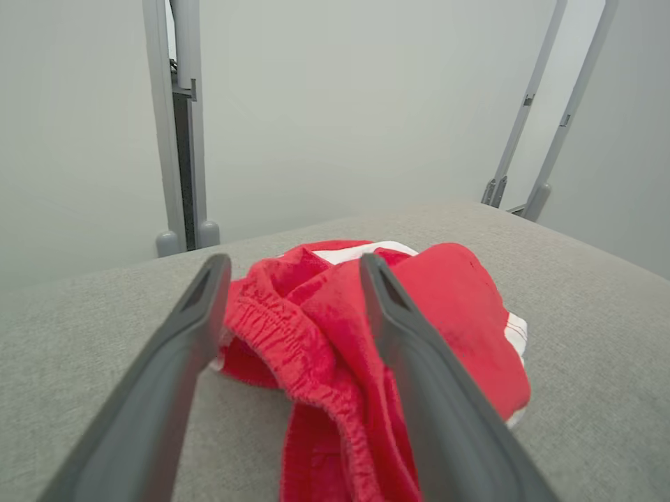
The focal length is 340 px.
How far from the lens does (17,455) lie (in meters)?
0.154

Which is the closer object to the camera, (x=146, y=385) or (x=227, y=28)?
(x=146, y=385)

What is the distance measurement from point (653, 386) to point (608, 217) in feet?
3.154

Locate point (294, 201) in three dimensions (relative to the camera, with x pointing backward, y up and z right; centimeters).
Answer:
(-75.4, 11.1, -9.1)

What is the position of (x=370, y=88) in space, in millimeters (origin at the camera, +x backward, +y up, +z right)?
(-725, 347, 76)

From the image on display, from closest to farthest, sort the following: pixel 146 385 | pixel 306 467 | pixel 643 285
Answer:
pixel 146 385 < pixel 306 467 < pixel 643 285

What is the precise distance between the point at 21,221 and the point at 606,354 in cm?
70.9

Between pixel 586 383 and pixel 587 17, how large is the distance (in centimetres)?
116.4

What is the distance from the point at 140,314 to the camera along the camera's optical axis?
0.833ft

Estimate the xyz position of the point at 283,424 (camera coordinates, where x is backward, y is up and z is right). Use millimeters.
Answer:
(-192, -97, -29)

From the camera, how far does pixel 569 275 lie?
15.75 inches

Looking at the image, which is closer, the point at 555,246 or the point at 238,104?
the point at 555,246

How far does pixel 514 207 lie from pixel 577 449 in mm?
1246

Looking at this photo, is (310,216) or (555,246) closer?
(555,246)

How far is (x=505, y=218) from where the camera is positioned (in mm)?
542

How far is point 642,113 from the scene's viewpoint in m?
0.906

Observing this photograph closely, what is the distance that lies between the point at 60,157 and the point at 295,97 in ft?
1.320

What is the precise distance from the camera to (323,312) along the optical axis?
17.2 centimetres

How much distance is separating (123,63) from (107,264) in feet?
1.068

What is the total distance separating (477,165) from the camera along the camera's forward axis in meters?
1.089

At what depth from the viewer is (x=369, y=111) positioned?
75.4cm

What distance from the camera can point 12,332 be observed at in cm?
22.3

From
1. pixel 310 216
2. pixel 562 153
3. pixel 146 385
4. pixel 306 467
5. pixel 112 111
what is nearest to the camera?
pixel 146 385
